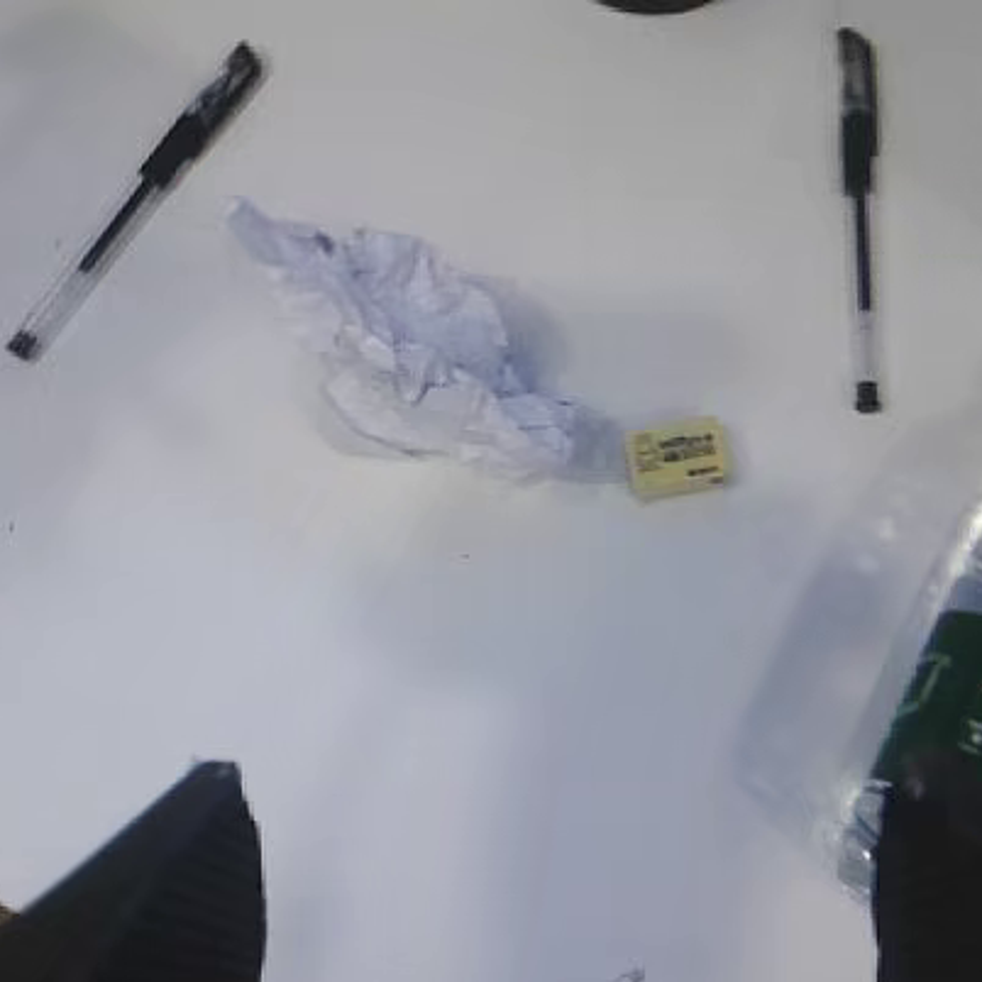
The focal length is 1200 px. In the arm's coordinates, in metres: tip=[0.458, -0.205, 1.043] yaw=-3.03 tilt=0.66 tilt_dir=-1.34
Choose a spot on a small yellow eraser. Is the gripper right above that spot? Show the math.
Small yellow eraser: at (680, 458)
Spot straight below the gripper: (625, 812)
Gap right in the image ≈ 0.020 m
Gap up in the image ≈ 0.114 m
Image right, in the arm's axes = (cos(yaw), sin(yaw)) = (cos(-3.03), sin(-3.03)) = (-0.994, -0.111)
Image up, in the arm's axes = (-sin(yaw), cos(yaw)) = (0.111, -0.994)
Move = gap right * image right + gap up * image up = 0.020 * (-0.994, -0.111) + 0.114 * (0.111, -0.994) = (-0.007, -0.116) m
New position = tip + move = (0.458, -0.205) + (-0.007, -0.116) = (0.451, -0.321) m
Distance to move = sqrt((-0.007)^2 + (-0.116)^2) = 0.116 m
Lined up (within 0.02 m)? 0.116 >= 0.02, so no
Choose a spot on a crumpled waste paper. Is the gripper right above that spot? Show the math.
Crumpled waste paper: at (421, 352)
Spot straight below the gripper: (625, 812)
Gap right in the image ≈ -0.058 m
Gap up in the image ≈ 0.136 m
Image right, in the arm's axes = (cos(yaw), sin(yaw)) = (cos(-3.03), sin(-3.03)) = (-0.994, -0.111)
Image up, in the arm's axes = (-sin(yaw), cos(yaw)) = (0.111, -0.994)
Move = gap right * image right + gap up * image up = -0.058 * (-0.994, -0.111) + 0.136 * (0.111, -0.994) = (0.073, -0.129) m
New position = tip + move = (0.458, -0.205) + (0.073, -0.129) = (0.531, -0.334) m
Distance to move = sqrt(0.073^2 + (-0.129)^2) = 0.148 m
Lined up (within 0.02 m)? 0.148 >= 0.02, so no
